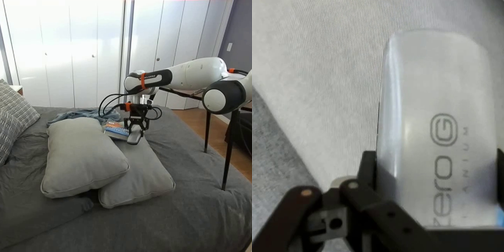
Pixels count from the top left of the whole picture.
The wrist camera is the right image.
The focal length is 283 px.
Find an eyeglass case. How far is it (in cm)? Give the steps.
Location: (434, 90)
Edge pixels: (377, 133), (496, 127)
Apparent size = √((496 - 377)² + (133 - 127)²) = 119 px
True size ≈ 6.4 cm
Depth = focal length · true size / apparent size = 283 · 6.4 / 119 = 15.2 cm
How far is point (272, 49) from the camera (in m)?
0.274
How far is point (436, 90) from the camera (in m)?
0.150
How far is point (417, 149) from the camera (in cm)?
14.3
